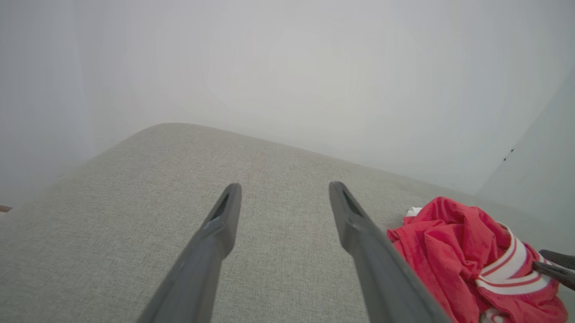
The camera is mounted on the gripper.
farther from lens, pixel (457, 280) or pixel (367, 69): pixel (367, 69)
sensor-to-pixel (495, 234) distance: 26 cm
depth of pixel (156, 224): 25 cm
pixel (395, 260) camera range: 6 cm
